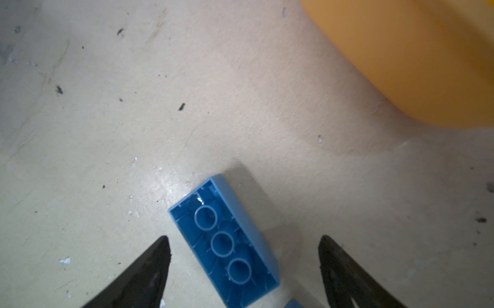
(1) In this picture, how far from the camera is the upturned blue brick at (224, 245)?
a. 8.9 inches b. 3.9 inches c. 5.9 inches
Solution: b
(2) Which way is the upturned blue brick at (224, 245) from the fingertips, left or right, and how far?
Solution: Left 0.4 inches.
